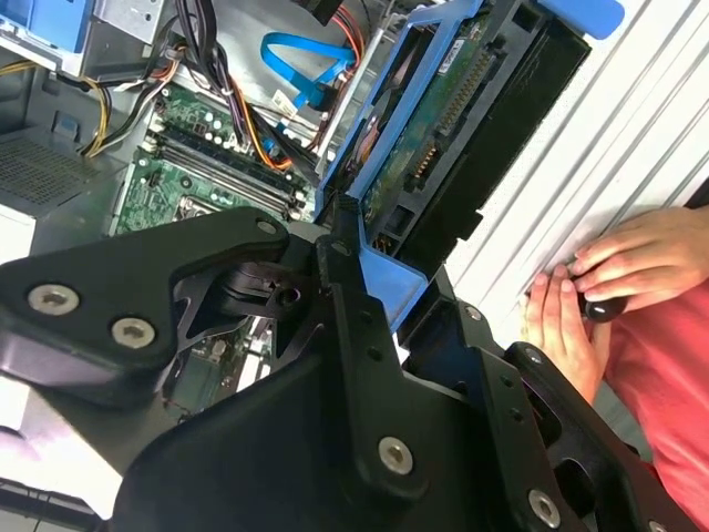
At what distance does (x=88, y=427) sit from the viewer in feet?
0.207

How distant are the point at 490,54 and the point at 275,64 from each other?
0.170 metres

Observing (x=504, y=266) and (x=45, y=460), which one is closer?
(x=45, y=460)

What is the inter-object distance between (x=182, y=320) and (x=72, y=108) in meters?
0.421

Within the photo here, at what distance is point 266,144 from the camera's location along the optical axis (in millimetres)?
387

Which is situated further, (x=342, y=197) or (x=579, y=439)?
(x=342, y=197)

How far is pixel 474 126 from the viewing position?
0.391 feet

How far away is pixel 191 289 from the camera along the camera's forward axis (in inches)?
3.79

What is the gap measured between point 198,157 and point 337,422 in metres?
0.401

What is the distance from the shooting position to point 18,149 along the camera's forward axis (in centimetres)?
36.6

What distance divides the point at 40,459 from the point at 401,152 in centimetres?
12.1

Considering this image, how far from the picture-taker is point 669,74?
1.393 feet

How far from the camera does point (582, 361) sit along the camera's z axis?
0.501m

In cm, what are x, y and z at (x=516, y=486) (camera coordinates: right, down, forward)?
(2.7, 3.6, 7.1)

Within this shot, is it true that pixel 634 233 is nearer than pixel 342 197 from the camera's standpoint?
No

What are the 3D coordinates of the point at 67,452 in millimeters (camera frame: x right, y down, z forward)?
(-43, 28, 65)

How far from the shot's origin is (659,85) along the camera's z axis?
0.428 metres
